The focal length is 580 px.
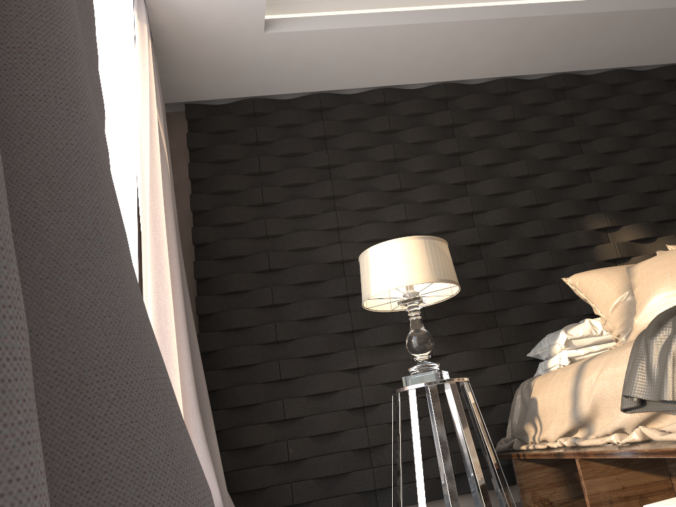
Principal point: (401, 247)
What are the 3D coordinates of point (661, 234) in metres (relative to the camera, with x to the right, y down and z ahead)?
(1.58, -0.08, 3.52)

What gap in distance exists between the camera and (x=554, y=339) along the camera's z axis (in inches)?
112

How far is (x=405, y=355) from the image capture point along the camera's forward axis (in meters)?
3.11

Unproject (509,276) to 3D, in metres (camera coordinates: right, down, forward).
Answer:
(0.61, 0.17, 3.30)

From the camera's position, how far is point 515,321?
10.6ft

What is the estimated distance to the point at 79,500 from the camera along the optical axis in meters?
0.33

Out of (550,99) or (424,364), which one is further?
(550,99)

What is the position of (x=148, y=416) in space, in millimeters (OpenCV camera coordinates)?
(-157, 105, 360)

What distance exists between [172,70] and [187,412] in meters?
1.90

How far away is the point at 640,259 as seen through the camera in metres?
3.43

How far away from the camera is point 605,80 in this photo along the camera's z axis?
12.7 feet

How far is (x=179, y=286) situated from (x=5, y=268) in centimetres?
231

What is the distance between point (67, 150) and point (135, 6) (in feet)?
8.27

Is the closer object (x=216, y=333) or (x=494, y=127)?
(x=216, y=333)

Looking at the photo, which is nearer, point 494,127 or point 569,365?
point 569,365

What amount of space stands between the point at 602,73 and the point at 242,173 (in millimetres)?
2437

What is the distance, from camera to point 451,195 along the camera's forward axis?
3448mm

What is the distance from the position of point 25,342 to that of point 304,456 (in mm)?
2837

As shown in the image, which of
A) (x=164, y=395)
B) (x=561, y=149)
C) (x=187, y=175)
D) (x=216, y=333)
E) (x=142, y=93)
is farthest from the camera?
(x=561, y=149)

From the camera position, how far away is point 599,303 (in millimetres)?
2737

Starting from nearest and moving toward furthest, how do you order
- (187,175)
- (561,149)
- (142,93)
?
(142,93), (187,175), (561,149)

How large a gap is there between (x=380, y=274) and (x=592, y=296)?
1.04 m

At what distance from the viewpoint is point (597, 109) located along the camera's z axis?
3.80 m
